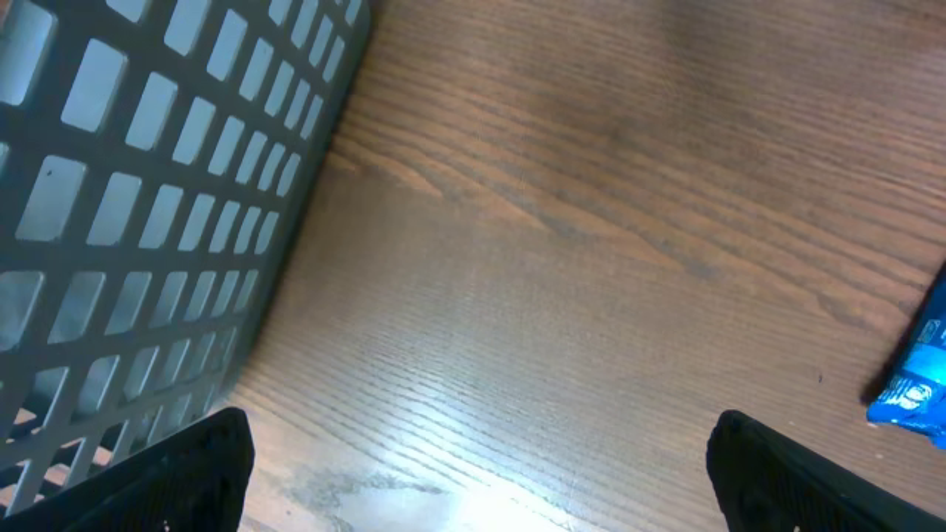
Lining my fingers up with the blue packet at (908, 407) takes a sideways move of 0.242 m to the right.
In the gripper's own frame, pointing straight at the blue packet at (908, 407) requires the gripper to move down.
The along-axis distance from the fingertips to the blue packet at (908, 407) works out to 0.134 m.
